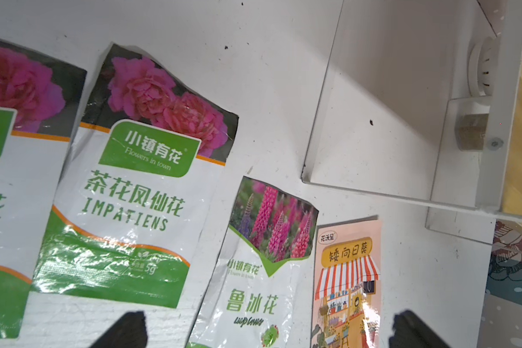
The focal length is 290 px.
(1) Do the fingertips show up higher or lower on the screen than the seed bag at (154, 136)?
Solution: The fingertips are lower in the camera image.
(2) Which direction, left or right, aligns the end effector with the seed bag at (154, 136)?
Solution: The answer is left.
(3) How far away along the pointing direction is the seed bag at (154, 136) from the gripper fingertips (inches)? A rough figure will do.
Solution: 5 in or so.
